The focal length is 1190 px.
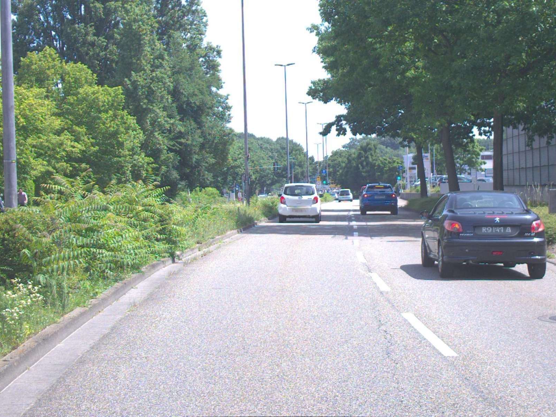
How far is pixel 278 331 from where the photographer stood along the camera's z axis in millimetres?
12441

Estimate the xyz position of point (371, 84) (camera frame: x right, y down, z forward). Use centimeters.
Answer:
(413, -542, 5259)

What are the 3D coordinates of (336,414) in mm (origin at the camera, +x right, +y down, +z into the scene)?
(394, 1380, 8017)

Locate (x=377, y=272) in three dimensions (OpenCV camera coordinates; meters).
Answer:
(1.72, 1.09, 20.56)

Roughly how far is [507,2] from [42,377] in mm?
27964

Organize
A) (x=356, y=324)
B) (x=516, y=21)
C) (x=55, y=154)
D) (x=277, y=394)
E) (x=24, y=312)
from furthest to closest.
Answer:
1. (x=55, y=154)
2. (x=516, y=21)
3. (x=356, y=324)
4. (x=24, y=312)
5. (x=277, y=394)

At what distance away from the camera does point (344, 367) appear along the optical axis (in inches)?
395

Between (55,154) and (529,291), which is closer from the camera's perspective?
(529,291)

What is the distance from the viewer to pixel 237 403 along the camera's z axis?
8.37 metres

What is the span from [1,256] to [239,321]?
2704 mm

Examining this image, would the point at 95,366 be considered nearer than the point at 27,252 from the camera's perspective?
Yes

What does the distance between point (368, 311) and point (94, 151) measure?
66.2 meters

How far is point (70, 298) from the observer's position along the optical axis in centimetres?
1267

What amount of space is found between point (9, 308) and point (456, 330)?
4.57 metres

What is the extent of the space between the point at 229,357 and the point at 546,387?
9.72 ft

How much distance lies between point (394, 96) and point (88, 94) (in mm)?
33530

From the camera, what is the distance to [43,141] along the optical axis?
62.6 meters

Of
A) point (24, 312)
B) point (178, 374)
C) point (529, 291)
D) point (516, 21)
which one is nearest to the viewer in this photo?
point (178, 374)

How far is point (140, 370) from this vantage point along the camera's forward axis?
9.74 m

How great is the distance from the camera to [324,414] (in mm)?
7985

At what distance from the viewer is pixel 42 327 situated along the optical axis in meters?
10.7

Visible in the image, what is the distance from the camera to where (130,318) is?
44.5 feet

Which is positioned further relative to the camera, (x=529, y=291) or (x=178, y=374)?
(x=529, y=291)
